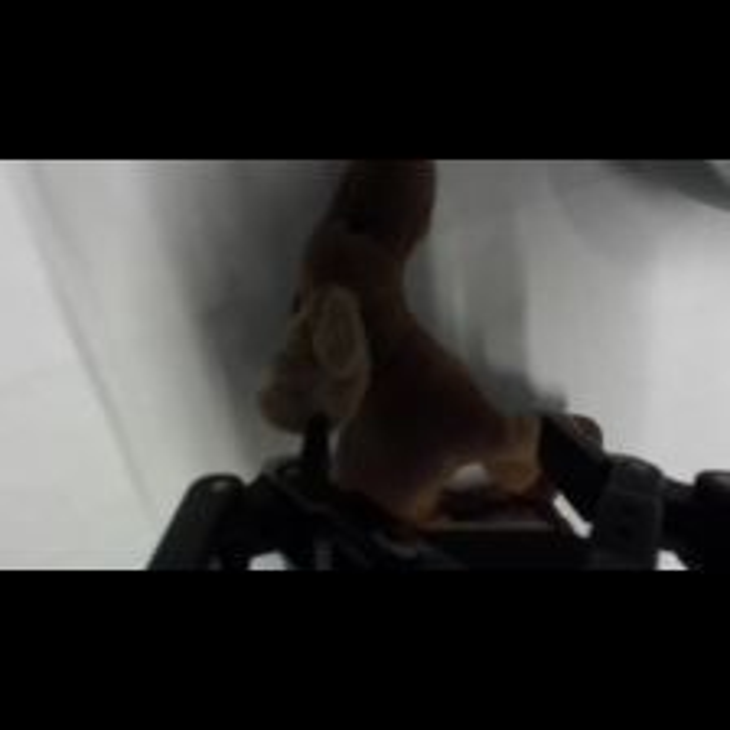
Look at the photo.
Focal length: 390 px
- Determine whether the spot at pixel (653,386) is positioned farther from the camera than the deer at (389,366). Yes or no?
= yes
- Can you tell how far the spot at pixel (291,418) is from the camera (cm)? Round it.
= 14
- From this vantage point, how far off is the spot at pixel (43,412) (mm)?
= 190
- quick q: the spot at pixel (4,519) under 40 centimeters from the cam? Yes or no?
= yes
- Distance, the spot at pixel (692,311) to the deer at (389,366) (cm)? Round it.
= 19
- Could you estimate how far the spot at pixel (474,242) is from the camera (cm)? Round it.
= 19
